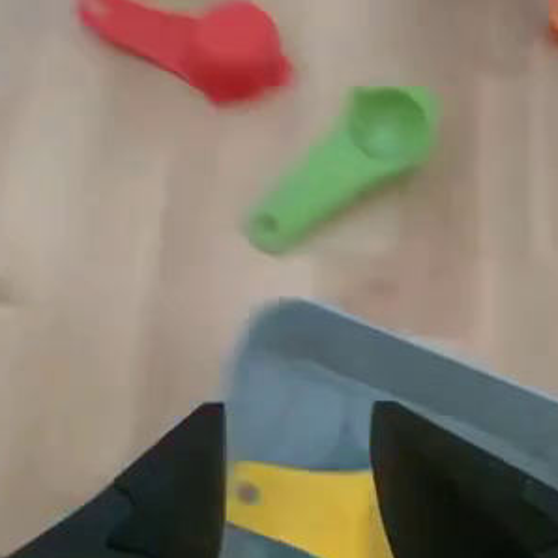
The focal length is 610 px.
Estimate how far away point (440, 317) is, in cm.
34.9
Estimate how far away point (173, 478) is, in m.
0.075
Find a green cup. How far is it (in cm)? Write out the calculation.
Location: (375, 146)
Edges: (255, 211), (432, 98)
Size in the image = √((432 - 255)² + (211 - 98)²) = 210 px
Actual size ≈ 12.5 cm
Depth = focal length · actual size / size in the image = 610 · 12.5 / 210 = 36.3 cm
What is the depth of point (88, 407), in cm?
32.8
